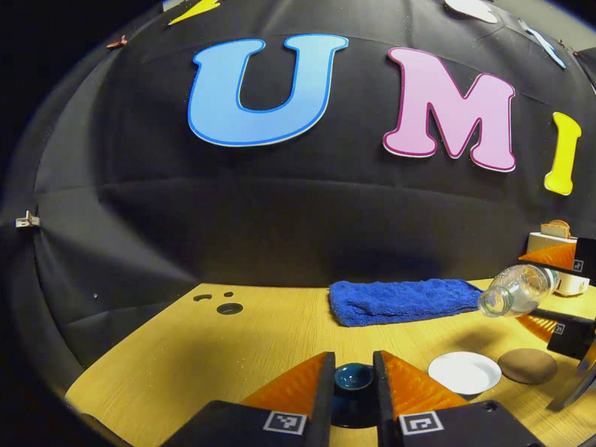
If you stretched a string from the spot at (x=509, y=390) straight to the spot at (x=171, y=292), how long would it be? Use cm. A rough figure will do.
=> Somewhere around 75 centimetres.
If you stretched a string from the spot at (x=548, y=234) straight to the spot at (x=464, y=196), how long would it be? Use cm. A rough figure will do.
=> Somewhere around 33 centimetres.
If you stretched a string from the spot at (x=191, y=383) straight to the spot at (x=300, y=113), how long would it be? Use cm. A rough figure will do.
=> Somewhere around 51 centimetres.
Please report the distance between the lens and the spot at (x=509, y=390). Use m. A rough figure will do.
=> 0.12 metres.
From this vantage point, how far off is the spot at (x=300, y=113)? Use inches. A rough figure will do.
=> It's roughly 16 inches from the lens.
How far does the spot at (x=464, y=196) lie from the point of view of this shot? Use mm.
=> Estimated at 431 millimetres.
